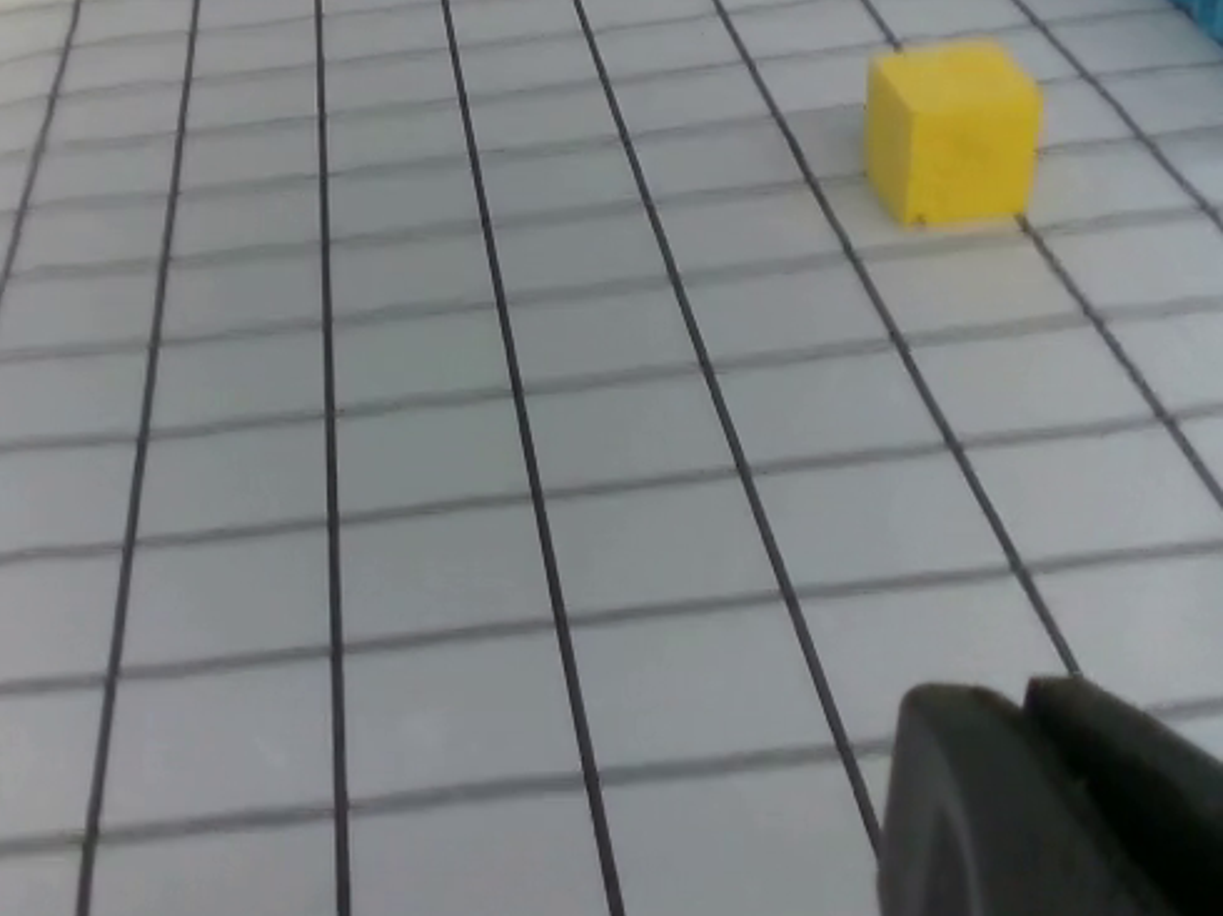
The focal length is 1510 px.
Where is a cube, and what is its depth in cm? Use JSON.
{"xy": [949, 133], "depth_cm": 43.1}
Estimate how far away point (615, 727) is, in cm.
31.7
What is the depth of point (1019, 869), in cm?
8.4
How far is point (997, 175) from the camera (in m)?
0.441
